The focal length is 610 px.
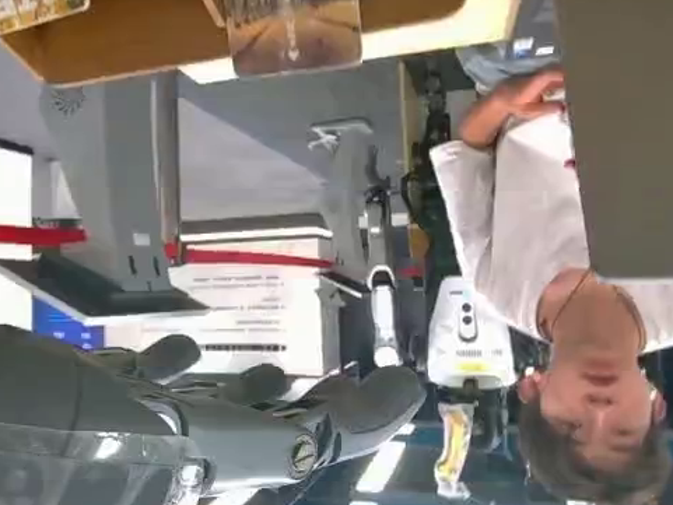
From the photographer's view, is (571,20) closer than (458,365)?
Yes

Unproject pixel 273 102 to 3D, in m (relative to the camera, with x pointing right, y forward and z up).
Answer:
(-0.331, 3.114, 0.779)

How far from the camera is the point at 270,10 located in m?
0.24

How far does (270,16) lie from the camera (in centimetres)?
23.8

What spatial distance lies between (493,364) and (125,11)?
6.341 feet

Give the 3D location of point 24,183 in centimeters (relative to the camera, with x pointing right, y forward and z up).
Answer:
(-187.9, 345.9, 41.3)

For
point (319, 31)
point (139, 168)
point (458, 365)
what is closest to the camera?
point (319, 31)

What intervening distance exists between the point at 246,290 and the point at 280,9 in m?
7.04

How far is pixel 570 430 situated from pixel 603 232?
640mm

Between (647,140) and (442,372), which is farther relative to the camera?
(442,372)

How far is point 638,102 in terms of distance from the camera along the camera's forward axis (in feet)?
1.08

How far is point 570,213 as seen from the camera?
1.00m

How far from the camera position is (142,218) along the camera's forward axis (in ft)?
4.63

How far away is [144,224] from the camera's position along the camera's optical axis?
141.7cm

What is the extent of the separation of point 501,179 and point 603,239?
2.545ft

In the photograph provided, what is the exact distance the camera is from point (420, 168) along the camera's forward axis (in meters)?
2.21

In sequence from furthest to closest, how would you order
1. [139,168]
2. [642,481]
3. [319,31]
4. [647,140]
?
[139,168]
[642,481]
[647,140]
[319,31]

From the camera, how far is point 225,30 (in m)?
0.25

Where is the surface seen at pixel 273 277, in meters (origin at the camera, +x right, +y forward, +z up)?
(-0.746, 7.039, -0.291)

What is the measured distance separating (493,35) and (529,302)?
55.6 centimetres

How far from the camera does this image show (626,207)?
0.31m

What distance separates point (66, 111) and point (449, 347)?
4.547ft
